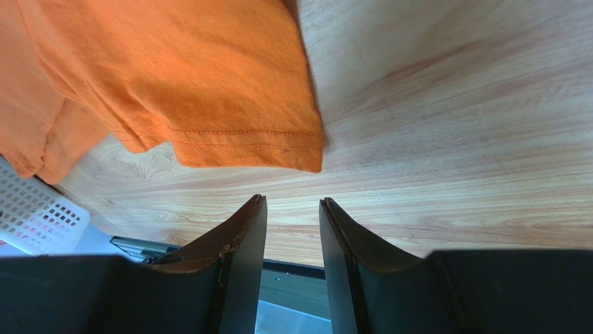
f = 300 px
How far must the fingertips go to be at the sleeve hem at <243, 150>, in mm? That's about 38 millimeters.
